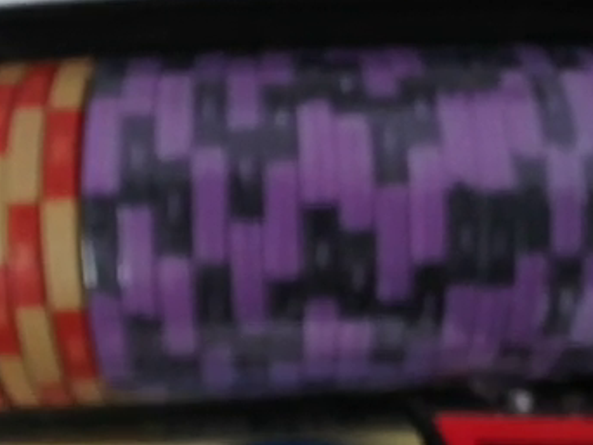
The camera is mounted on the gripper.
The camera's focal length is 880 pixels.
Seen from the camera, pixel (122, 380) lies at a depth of 89 millimetres.
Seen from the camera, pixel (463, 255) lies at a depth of 85 millimetres.
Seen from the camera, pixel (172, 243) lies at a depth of 83 millimetres.
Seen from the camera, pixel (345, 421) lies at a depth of 101 millimetres.
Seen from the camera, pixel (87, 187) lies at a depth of 82 millimetres.
